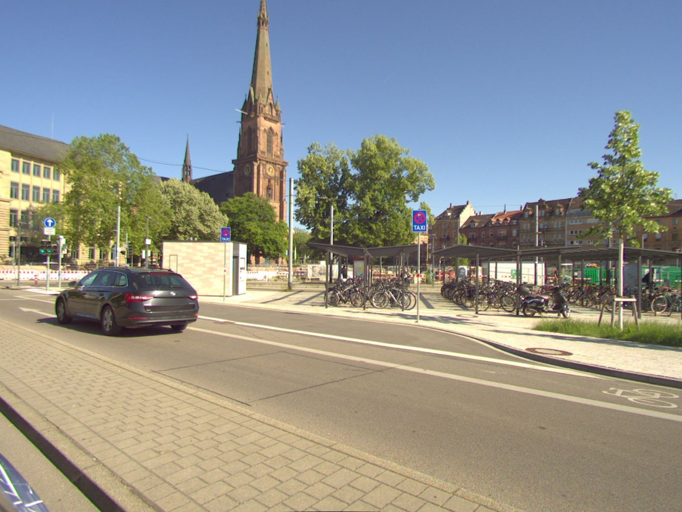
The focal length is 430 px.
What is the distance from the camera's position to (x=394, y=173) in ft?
203

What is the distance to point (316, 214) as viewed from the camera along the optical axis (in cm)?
6160

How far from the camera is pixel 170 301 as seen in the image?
8.82 m

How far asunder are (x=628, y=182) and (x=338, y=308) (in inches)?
417

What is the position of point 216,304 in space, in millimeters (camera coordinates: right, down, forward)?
(-5303, 2001, 18078)

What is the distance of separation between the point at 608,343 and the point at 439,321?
5027 mm

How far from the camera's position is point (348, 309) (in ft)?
55.4

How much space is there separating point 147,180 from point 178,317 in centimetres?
6433

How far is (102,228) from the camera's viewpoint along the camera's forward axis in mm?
59201

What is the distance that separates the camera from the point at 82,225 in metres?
58.9

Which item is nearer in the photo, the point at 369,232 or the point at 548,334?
the point at 548,334

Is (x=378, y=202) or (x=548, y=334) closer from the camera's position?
(x=548, y=334)

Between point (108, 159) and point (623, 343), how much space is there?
67601 mm

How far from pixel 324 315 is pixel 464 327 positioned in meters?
4.51

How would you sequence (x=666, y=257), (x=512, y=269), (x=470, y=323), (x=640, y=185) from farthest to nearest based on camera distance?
(x=512, y=269)
(x=666, y=257)
(x=470, y=323)
(x=640, y=185)

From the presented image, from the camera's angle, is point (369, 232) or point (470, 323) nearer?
point (470, 323)

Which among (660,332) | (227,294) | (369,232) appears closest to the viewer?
(660,332)

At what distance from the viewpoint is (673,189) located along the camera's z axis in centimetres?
1053

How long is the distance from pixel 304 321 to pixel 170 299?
4.50 m

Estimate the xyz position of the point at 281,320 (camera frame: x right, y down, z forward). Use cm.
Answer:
(-180, 190, 1294)

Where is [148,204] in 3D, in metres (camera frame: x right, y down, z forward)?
(-31.15, -8.16, 68.63)

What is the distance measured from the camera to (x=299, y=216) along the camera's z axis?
6268cm

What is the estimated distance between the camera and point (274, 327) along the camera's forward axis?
37.4ft
